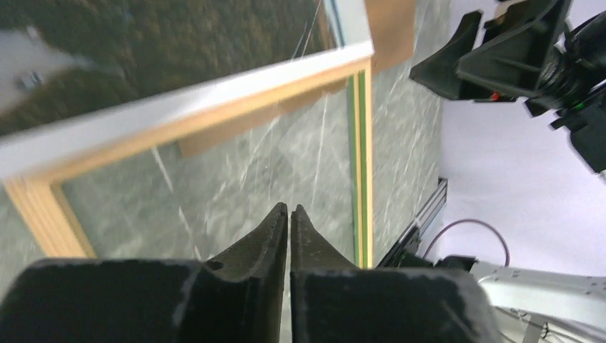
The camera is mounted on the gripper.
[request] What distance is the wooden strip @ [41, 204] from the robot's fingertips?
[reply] 12.6 cm
